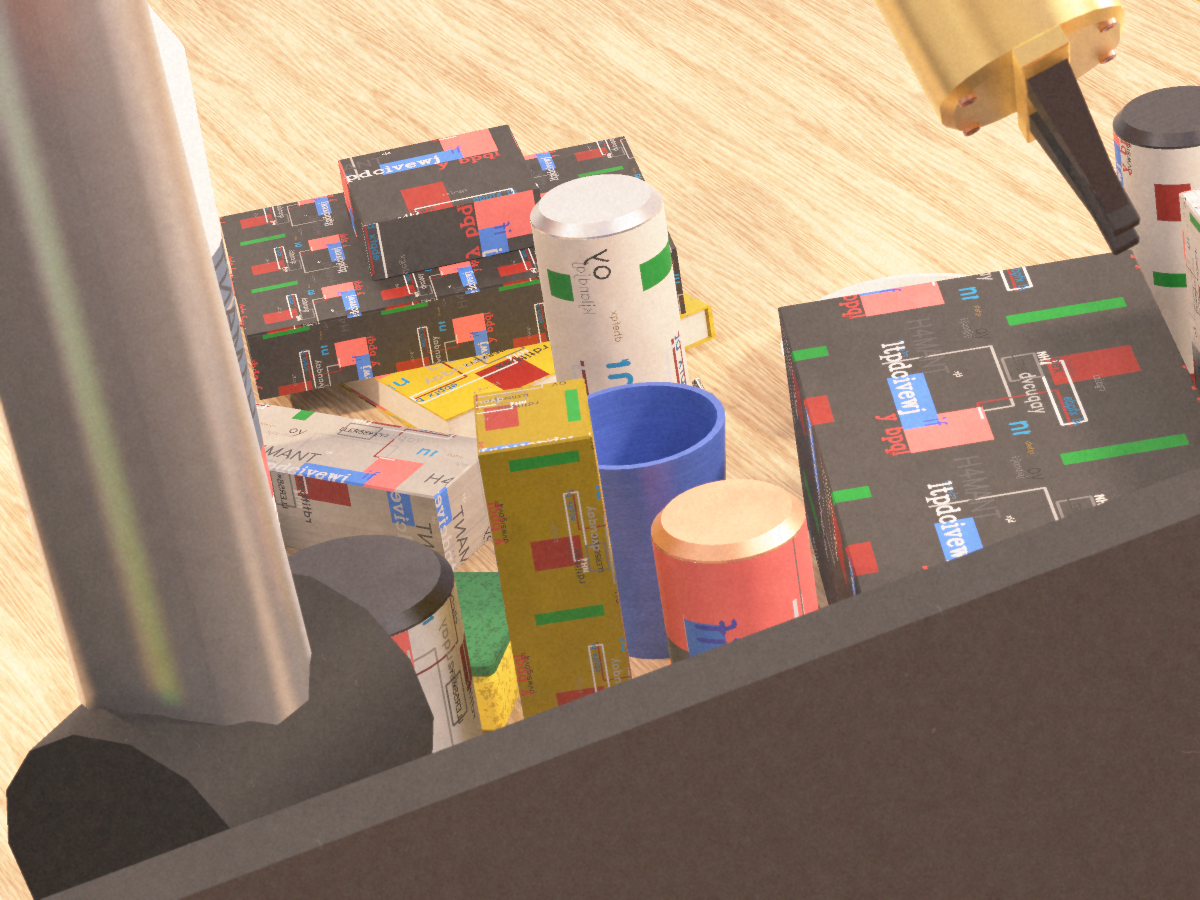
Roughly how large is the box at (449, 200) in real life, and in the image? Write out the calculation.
Actual size ~ 8.4 cm
Edge pixels: (350, 221), (536, 182)
Apparent size = sqrt((536 - 350)**2 + (221 - 182)**2) = 190 px
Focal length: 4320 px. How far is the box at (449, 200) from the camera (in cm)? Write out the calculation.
Distance = focal length * actual size / apparent size = 4320 * 8.4 / 190 = 191.0 cm
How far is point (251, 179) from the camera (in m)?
2.109
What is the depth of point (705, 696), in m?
1.014
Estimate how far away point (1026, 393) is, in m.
1.588
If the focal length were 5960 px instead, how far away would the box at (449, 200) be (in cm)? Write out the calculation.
Distance = focal length * actual size / apparent size = 5960 * 8.4 / 190 = 263.5 cm
